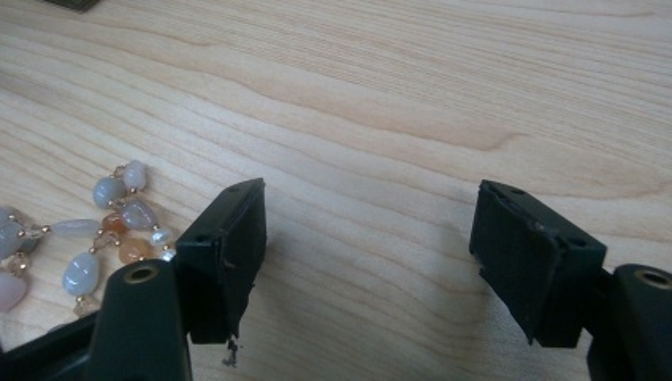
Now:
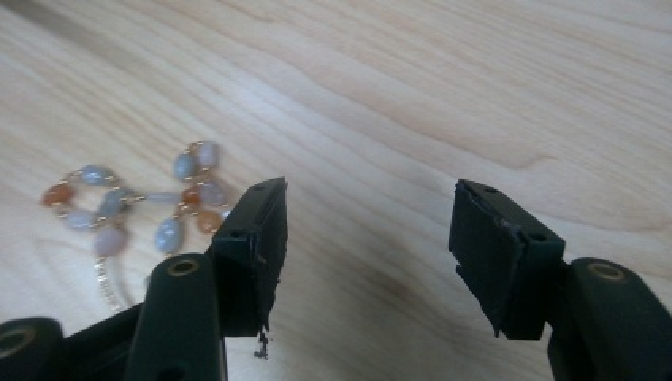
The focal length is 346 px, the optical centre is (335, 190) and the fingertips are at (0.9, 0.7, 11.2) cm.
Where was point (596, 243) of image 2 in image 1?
[596, 215]
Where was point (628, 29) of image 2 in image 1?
[563, 15]
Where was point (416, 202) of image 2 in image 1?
[383, 198]
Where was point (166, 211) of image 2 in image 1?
[80, 245]
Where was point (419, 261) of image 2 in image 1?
[396, 263]
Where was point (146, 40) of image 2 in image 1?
[73, 75]
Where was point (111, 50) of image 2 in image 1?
[32, 88]
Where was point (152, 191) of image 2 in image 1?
[64, 220]
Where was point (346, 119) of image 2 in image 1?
[293, 124]
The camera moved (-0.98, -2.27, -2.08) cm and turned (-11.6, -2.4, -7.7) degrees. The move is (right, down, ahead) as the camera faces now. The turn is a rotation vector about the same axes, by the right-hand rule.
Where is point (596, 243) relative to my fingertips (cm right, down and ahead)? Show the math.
In image 1: (596, 215)
Lens distortion: small
With the camera's turn undone = (596, 215) rotated by (11.6, 2.4, 7.7) degrees = (617, 181)
Shift in y = 181 − 243 = -62 px
Pixels from centre = 181 − 190 = -9 px
Depth = (focal length × move down − pixels from centre × move ahead) / shift = (346 × (-2.27) − (-9) × (-2.08)) / (-62) = (-785.42 − 18.72) / (-62) = -804.14 / (-62) = 13.0 cm
Right of the camera = (x − centre x) × depth / focal length = (596 − 335) × 13.0 / 346 = 9.8 cm
Down from the camera = (y − centre y) × depth / focal length = (243 − 190) × 13.0 / 346 = 2.0 cm
From the fingertips = (right, down, depth) − fingertips = (9.8, 2.0, 13.0) − (0.9, 0.7, 11.2) = (8.9, 1.3, 1.8) cm
Is that point where the fingertips would close? no
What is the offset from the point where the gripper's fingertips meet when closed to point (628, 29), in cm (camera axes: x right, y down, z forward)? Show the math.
In image 1: (563, 15)
Lens distortion: small
With the camera's turn undone = (563, 15) rotated by (11.6, 2.4, 7.7) degrees = (647, -51)
Shift in y = -51 − 29 = -80 px
Pixels from centre = -51 − 190 = -241 px
Depth = (focal length × move down − pixels from centre × move ahead) / shift = (346 × (-2.27) − (-241) × (-2.08)) / (-80) = (-785.42 − 501.28) / (-80) = -1286.7 / (-80) = 16.1 cm
Right of the camera ≈ 13.8 cm
Down from the camera ≈ -7.5 cm
From the fingertips = (right, down, depth) − fingertips = (13.8, -7.5, 16.1) − (0.9, 0.7, 11.2) = (12.9, -8.2, 4.9) cm
Is that point where the fingertips would close? no
